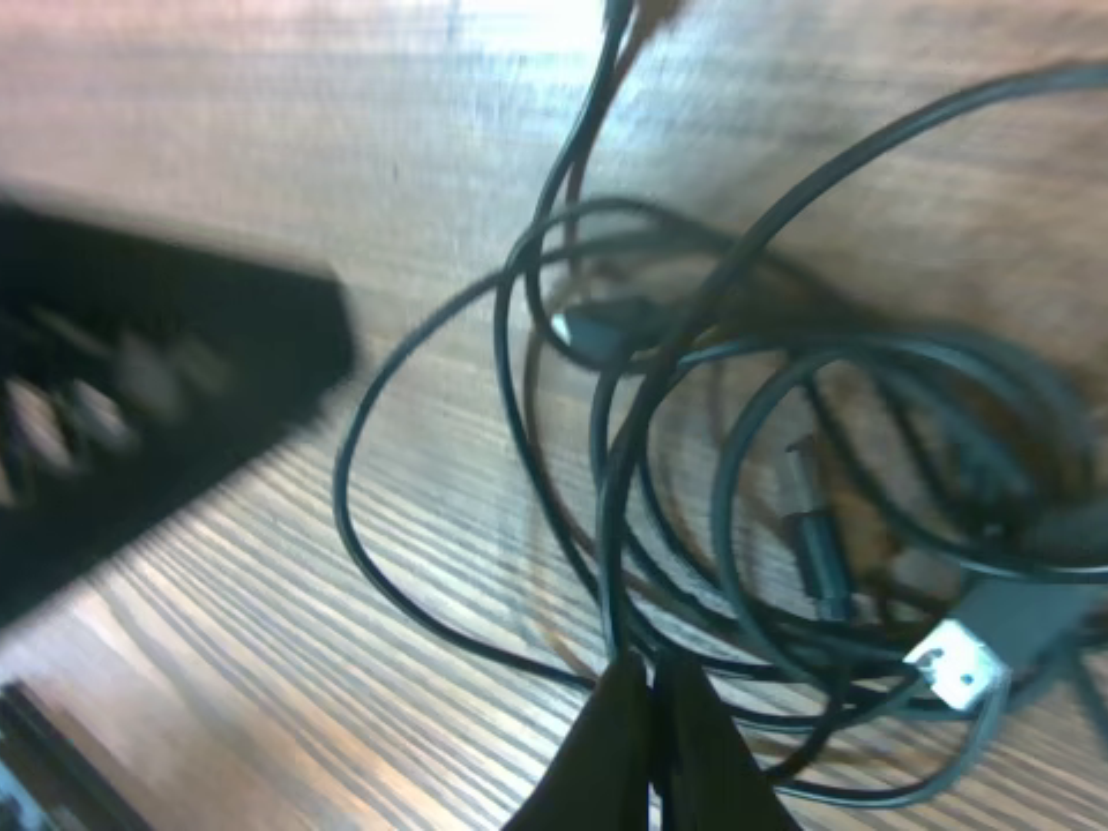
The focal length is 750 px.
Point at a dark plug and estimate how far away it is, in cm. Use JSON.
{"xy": [811, 522], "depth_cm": 14.8}
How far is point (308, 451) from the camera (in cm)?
24.7
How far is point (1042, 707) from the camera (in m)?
0.136
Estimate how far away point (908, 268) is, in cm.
13.9
